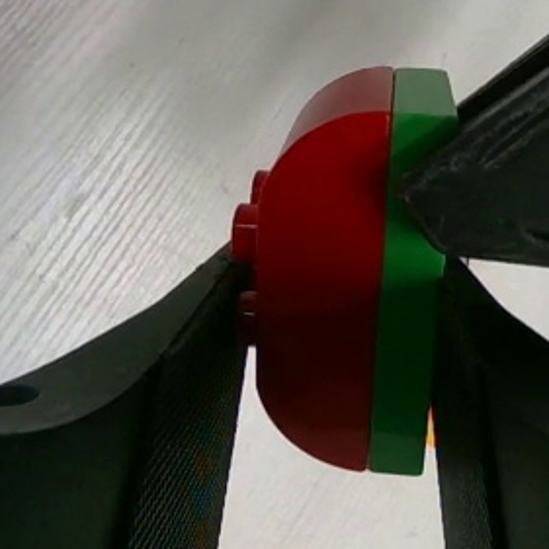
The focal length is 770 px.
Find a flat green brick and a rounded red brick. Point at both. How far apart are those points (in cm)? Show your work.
Flat green brick: pixel (407, 278), depth ≈ 11.5 cm
Rounded red brick: pixel (321, 278), depth ≈ 11.6 cm
Gap in the image plane ≈ 1.3 cm
Depth gap = 11.6 - 11.5 = 0.1 cm
Straight-line distance = sqrt(gap in the image plane^2 + depth gap^2) = sqrt(1.3^2 + 0.1^2) = 1.3 cm
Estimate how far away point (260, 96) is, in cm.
32.8
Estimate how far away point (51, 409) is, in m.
0.069
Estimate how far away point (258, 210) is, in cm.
11.3
